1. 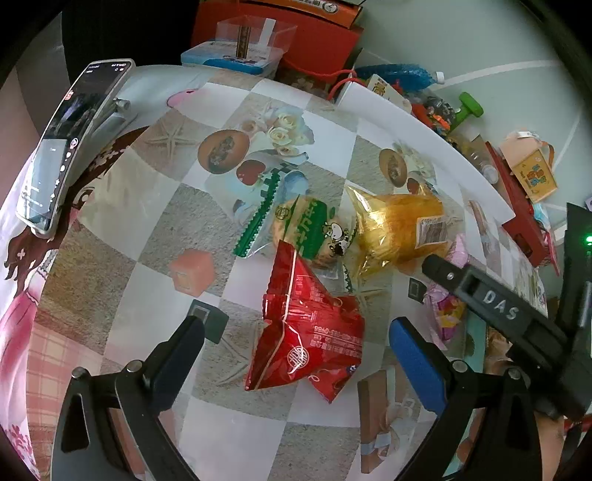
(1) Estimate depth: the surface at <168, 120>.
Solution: around 14.9 centimeters
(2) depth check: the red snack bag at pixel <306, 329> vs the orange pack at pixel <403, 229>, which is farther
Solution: the orange pack
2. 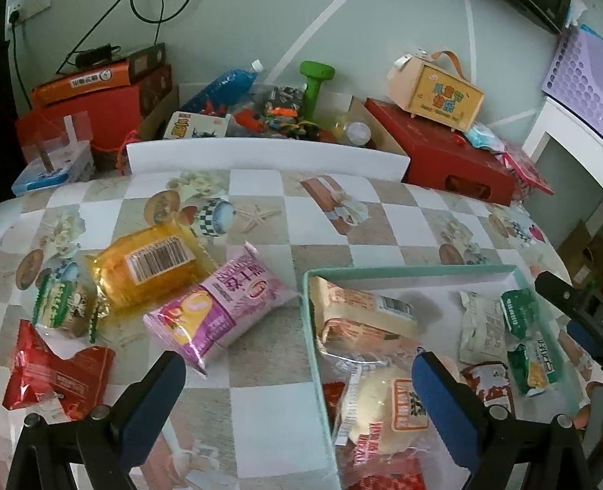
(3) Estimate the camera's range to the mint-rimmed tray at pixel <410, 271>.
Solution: around 24.3 centimeters
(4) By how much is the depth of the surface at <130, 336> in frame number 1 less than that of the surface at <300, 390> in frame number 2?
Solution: 7.3 centimeters
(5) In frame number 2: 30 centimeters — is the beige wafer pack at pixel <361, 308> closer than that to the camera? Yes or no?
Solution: yes
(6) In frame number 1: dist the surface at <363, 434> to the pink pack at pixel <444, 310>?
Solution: around 11.2 centimeters
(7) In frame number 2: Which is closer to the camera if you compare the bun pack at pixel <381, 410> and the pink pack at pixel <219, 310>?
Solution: the bun pack
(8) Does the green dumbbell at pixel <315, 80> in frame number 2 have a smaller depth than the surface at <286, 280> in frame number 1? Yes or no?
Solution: no
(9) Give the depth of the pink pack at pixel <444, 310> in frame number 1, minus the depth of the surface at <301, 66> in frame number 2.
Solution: -35.0 centimeters
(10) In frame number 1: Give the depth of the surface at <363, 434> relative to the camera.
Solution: around 12.4 centimeters
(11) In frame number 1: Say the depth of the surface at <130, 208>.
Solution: around 12.1 centimeters
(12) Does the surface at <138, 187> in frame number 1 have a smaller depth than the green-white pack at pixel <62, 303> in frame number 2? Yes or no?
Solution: yes
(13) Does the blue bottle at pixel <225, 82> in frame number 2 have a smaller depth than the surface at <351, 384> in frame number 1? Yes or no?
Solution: no
